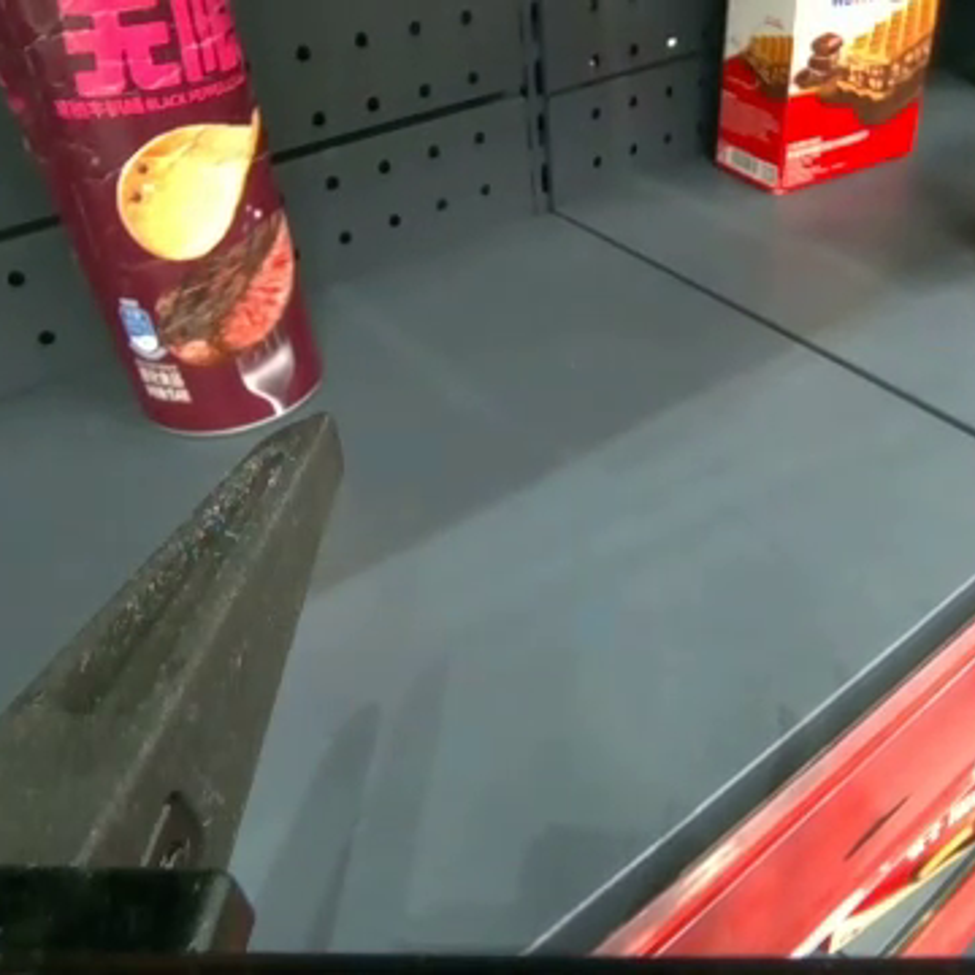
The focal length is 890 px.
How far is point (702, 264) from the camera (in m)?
0.390
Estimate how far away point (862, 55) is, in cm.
43.5
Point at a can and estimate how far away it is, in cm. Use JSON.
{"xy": [117, 69], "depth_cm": 23.4}
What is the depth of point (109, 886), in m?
0.063
